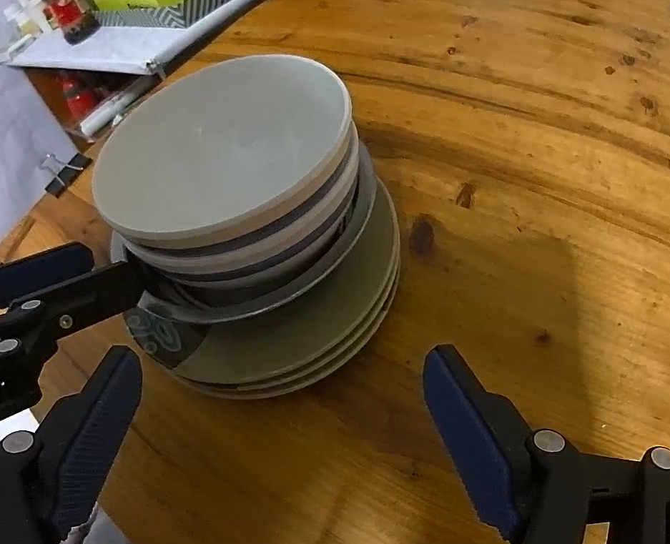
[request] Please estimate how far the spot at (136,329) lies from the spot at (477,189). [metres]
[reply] 0.204
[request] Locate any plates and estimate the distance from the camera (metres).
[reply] (352,319), 0.183 metres
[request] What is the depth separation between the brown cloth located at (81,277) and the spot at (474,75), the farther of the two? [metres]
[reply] no brown cloth visible
